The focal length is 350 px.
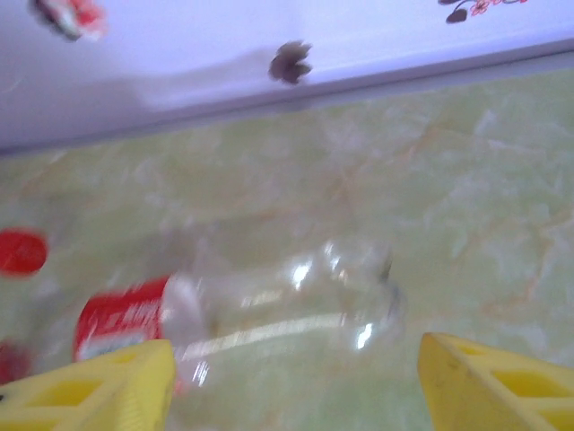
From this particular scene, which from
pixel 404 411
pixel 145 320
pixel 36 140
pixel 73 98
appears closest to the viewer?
pixel 145 320

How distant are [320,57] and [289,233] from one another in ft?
0.443

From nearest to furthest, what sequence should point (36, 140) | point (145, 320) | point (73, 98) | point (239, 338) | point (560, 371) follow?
1. point (560, 371)
2. point (145, 320)
3. point (239, 338)
4. point (73, 98)
5. point (36, 140)

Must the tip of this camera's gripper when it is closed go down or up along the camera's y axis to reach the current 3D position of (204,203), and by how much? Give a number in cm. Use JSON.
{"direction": "up", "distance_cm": 4.6}

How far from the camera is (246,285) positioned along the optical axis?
232 millimetres

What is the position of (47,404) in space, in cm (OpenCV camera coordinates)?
(-4.6, 3.6, 6.6)

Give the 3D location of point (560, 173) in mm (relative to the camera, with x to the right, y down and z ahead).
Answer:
(185, -29, 235)

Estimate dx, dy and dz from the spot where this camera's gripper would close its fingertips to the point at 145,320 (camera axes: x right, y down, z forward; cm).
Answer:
(-7.2, 1.4, 7.6)

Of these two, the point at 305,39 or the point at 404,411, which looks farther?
the point at 305,39

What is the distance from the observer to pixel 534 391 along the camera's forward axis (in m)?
0.069

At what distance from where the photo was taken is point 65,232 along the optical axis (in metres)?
0.260

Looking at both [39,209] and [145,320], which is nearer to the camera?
[145,320]

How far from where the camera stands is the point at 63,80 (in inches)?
9.86

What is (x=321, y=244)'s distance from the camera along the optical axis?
0.772 ft

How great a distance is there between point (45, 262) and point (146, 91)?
0.148 meters

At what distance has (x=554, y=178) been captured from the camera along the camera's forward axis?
0.234 meters

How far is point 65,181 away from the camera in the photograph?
276mm

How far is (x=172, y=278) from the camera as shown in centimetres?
19.0

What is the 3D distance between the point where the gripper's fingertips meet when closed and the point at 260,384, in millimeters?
135

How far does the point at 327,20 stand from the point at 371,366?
22.4cm

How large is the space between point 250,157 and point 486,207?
169 mm

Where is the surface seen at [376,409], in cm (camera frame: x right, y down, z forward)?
(5.0, 11.1, 19.9)

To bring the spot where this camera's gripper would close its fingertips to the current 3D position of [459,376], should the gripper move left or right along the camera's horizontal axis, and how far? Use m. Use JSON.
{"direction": "right", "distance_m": 0.033}

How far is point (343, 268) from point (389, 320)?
0.042 metres

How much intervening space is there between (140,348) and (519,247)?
0.751 ft

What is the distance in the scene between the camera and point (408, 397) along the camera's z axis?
0.653 feet
